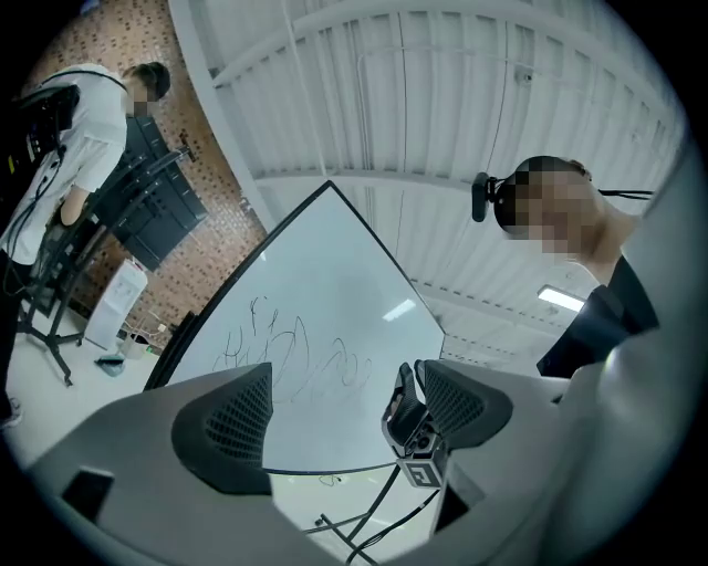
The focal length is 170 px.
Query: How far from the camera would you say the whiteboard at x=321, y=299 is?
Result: 19.0 in.
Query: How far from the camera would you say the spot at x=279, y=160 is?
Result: 74.6 in.
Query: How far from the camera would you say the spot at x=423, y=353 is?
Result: 33.7 in.
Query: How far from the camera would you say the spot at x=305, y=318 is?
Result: 17.5 in.
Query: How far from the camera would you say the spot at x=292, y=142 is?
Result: 63.2 in.
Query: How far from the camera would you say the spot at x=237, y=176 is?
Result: 72.2 in.
